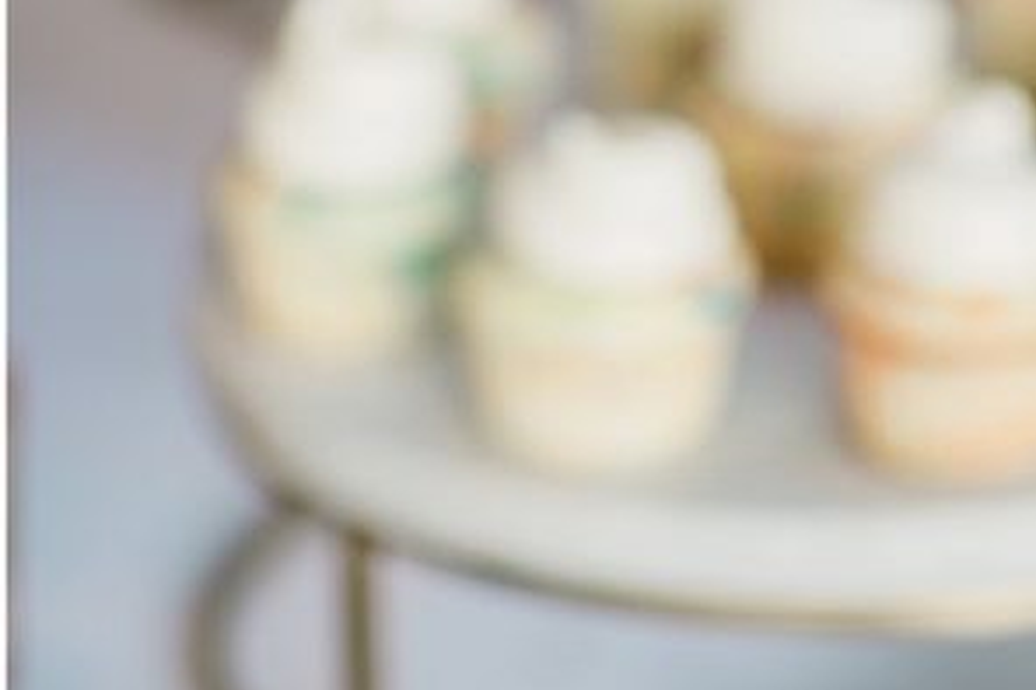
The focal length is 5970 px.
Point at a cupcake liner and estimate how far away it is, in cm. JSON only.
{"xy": [596, 369], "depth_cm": 111.1}
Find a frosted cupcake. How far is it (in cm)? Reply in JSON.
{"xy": [967, 299], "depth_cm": 111.1}
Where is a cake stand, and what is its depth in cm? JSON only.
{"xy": [824, 527], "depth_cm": 112.0}
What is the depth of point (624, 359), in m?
1.112
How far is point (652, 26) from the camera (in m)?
1.254
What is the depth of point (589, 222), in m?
1.116
